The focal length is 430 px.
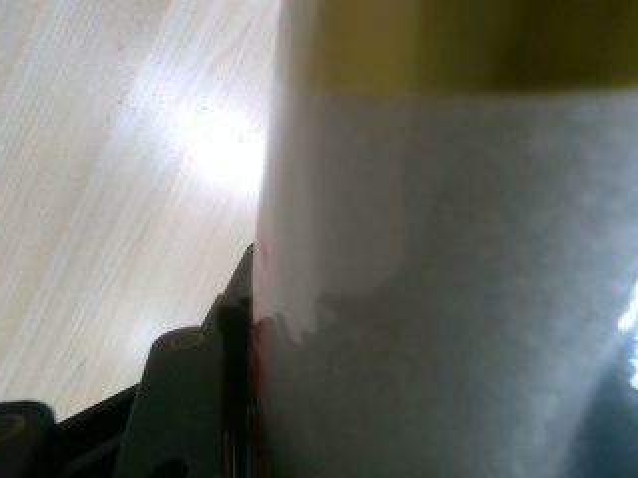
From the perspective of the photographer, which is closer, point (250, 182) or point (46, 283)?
point (46, 283)

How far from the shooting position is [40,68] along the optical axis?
0.520 ft

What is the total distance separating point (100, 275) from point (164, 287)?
0.085m

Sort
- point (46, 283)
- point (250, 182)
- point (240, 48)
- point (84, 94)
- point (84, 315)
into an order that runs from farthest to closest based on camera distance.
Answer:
point (250, 182) → point (240, 48) → point (84, 315) → point (46, 283) → point (84, 94)

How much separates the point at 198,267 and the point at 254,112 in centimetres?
13.8

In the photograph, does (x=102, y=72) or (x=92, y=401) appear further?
(x=92, y=401)

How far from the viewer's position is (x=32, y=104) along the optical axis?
16.2 centimetres

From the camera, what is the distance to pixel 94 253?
23.3 cm

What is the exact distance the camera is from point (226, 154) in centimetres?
33.1

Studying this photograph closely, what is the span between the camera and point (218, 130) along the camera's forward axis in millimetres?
301

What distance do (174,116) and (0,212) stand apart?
4.16 inches

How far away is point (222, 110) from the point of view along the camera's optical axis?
0.295 metres

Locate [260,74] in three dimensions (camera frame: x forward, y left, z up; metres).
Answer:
(0.323, 0.043, 0.122)

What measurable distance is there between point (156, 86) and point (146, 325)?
0.605 feet

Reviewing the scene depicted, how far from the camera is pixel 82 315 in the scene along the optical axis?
9.72 inches

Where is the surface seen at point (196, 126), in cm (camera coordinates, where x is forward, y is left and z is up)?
(27.3, 7.7, 7.1)

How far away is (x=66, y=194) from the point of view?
0.197 m
